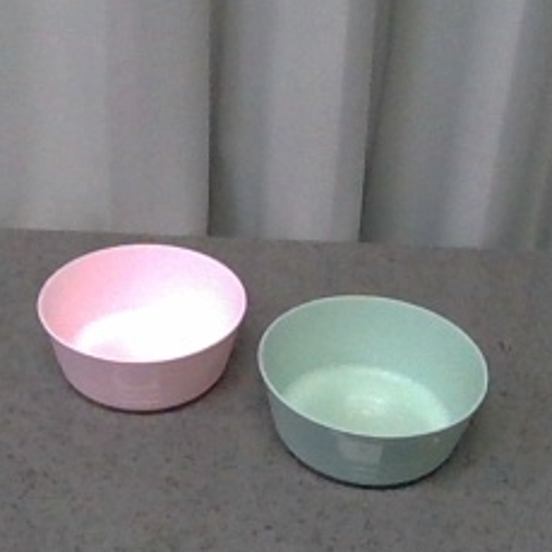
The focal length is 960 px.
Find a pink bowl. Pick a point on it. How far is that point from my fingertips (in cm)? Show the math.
Where the fingertips would meet: pixel (256, 466), depth ≈ 10.0 cm
Pink bowl: pixel (140, 318), depth ≈ 60.7 cm
Forward = object depth − fingertip depth = 60.7 − 10.0 = 50.7 cm
Right of the fingertips ≈ -3.4 cm
Down from the fingertips ≈ 2.0 cm
Total distance = √(forward² + right² + down²) = √(50.7² + (-3.4)² + 2.0²) = 50.9 cm
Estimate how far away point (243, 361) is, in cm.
57.4
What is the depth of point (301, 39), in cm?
63.7
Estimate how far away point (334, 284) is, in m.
0.655
